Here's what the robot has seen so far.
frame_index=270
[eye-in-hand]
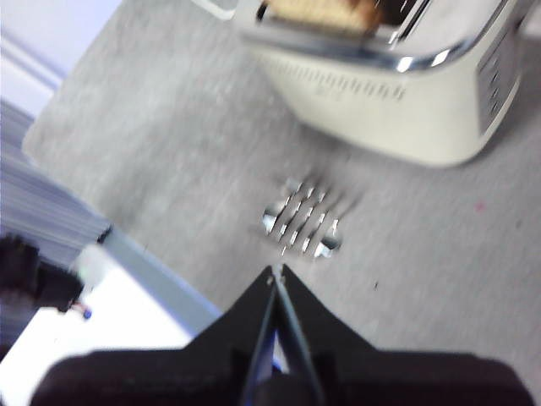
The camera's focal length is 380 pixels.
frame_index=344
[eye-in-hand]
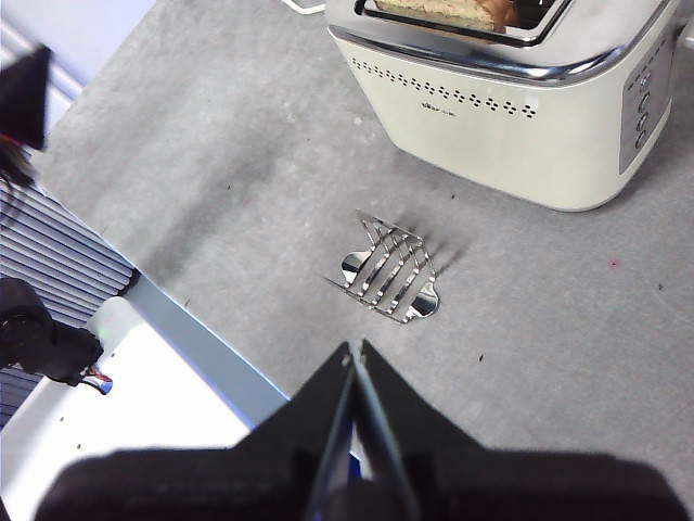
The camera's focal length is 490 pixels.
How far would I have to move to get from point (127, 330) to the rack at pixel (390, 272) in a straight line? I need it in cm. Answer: 35.8 centimeters
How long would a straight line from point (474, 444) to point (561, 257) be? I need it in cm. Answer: 37.7 centimeters
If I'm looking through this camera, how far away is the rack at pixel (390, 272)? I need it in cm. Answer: 48.3 centimeters
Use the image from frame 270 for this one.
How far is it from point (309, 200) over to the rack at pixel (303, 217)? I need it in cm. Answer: 2.3 centimeters
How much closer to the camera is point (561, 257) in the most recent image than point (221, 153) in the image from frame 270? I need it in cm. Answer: 15.8 centimeters
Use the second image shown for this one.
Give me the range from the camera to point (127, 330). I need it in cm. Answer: 61.9 centimeters
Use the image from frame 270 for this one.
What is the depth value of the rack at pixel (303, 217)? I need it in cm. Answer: 47.3 centimeters
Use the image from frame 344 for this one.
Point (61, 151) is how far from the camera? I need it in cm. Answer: 83.9 centimeters
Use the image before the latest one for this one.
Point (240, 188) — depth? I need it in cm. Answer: 53.7 centimeters
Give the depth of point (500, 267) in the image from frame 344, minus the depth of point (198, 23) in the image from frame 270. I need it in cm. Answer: -30.1 centimeters
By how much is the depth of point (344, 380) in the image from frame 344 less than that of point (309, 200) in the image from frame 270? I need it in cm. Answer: 37.5 centimeters
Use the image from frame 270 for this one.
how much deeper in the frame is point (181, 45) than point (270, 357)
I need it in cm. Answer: 63.0 centimeters
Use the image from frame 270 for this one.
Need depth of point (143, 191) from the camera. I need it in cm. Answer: 62.5 centimeters
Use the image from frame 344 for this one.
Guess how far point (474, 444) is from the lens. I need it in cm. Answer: 8.1 centimeters
